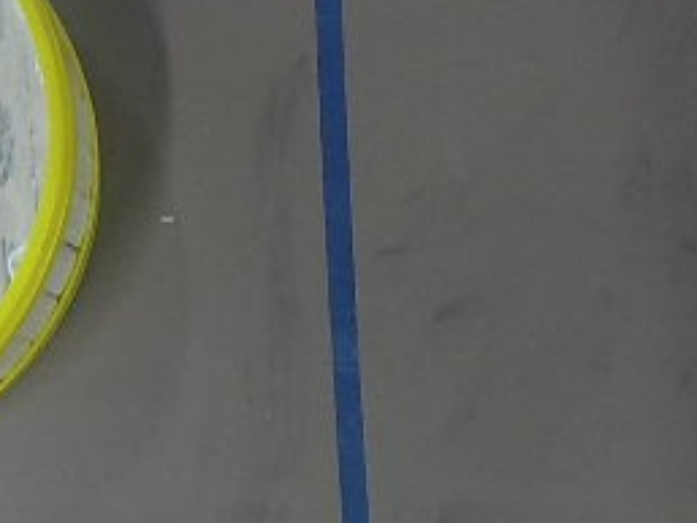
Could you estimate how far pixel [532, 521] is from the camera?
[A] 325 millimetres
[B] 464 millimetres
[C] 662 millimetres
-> [B] 464 millimetres
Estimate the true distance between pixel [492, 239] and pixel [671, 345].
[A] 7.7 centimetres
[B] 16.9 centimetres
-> [A] 7.7 centimetres
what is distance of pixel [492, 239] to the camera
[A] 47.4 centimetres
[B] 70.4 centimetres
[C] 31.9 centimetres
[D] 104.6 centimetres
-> [A] 47.4 centimetres
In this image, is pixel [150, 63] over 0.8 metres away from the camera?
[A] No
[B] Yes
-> [A] No
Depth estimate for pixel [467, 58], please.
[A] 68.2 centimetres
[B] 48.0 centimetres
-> [B] 48.0 centimetres
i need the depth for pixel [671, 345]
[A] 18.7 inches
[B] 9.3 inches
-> [A] 18.7 inches
